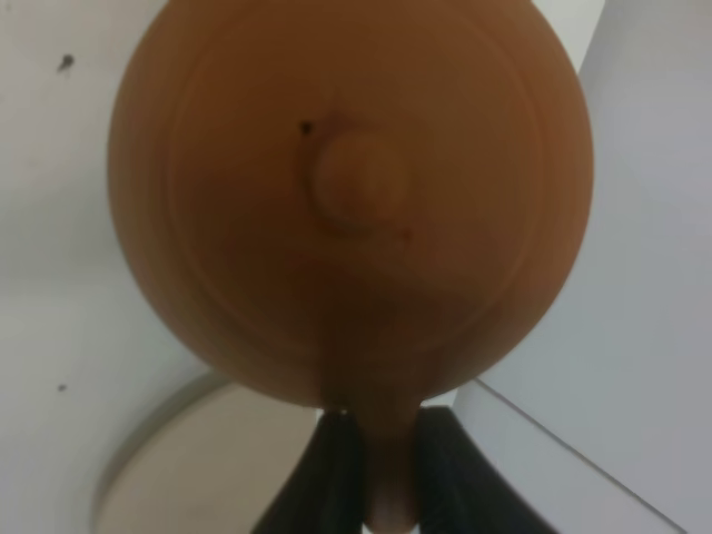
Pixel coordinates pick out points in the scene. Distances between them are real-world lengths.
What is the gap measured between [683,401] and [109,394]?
1.117 ft

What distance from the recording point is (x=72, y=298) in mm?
204

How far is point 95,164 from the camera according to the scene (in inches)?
7.39

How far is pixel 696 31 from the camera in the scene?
359 millimetres

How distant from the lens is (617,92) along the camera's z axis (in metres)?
0.399

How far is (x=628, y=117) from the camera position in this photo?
1.305ft

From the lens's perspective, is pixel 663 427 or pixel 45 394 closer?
pixel 45 394

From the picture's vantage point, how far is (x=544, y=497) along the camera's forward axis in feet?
1.657

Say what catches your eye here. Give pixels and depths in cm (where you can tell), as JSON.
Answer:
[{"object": "lid", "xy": [356, 185]}, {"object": "beige disc", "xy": [178, 473], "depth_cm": 27.6}]

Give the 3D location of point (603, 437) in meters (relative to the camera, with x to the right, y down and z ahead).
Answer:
(0.169, 0.113, 0.457)

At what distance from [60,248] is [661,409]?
1.223 ft

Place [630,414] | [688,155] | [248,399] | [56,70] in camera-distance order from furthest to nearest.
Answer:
[630,414]
[688,155]
[248,399]
[56,70]

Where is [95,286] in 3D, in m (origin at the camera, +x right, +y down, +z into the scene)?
(-0.080, 0.005, 0.208)

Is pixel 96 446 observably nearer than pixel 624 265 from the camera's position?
Yes

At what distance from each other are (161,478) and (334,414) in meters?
0.183

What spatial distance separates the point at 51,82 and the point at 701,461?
0.411 meters

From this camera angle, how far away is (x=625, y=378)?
43.7cm

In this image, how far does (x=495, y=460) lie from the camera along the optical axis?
535 millimetres
